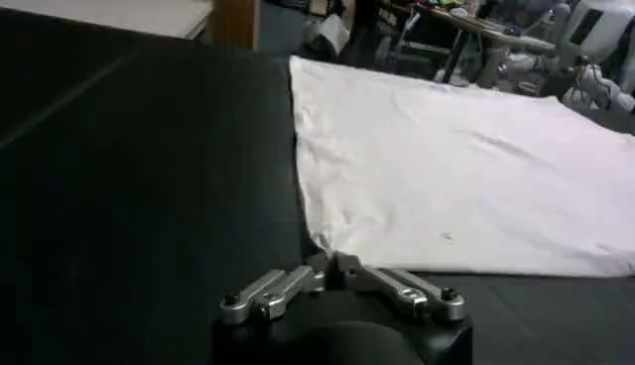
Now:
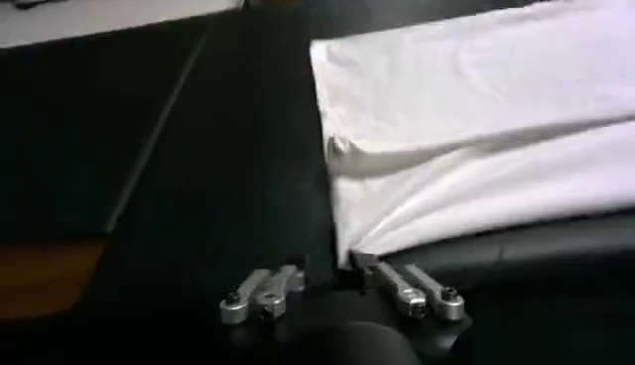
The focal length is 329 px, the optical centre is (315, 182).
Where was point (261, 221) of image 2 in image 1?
[131, 289]
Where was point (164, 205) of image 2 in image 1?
out of view
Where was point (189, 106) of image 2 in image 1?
[83, 116]
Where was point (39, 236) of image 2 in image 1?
out of view
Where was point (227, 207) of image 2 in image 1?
[85, 259]
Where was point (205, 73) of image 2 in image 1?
[121, 87]
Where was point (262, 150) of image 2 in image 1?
[164, 191]
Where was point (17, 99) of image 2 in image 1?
out of view
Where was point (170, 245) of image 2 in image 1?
out of view
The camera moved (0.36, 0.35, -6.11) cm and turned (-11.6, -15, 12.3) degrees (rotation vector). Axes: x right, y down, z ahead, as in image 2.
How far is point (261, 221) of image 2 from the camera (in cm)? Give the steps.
In image 1: (131, 289)
Lens distortion: small
Corrected for the turn = (131, 289) rotated by (11.6, 15, -12.3) degrees = (253, 236)
Parallax in y = 236 - 221 = 15 px
Pixels from centre = 236 - 182 = 54 px
Depth = (focal length × move down - pixels from centre × move ahead) / parallax = (329 × 0.35 - 54 × (-6.11)) / 15 = (115.15 - (-329.94)) / 15 = 445.09 / 15 = 29.7 cm
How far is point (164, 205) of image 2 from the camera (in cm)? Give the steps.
In image 1: out of view, so can't triangulate
Depth ≈ 32.0 cm
